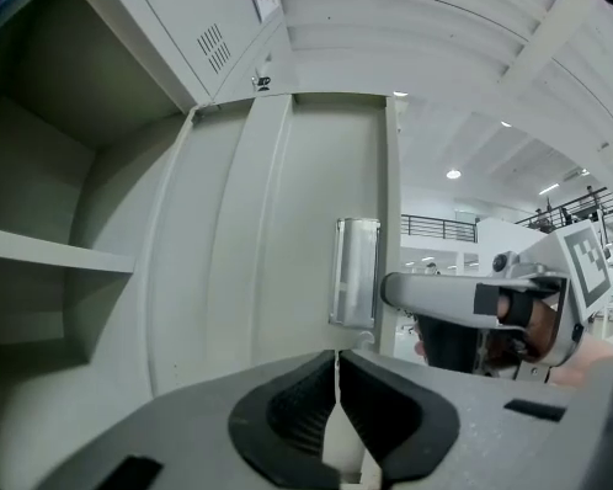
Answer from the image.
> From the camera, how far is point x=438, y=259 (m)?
~5.349 meters
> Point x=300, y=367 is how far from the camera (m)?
~0.081 meters
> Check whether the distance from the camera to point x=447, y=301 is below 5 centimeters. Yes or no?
no
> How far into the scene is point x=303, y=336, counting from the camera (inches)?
~5.6 inches
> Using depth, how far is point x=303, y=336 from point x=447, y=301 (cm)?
~11.1 centimeters
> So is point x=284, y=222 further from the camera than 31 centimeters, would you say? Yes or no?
no
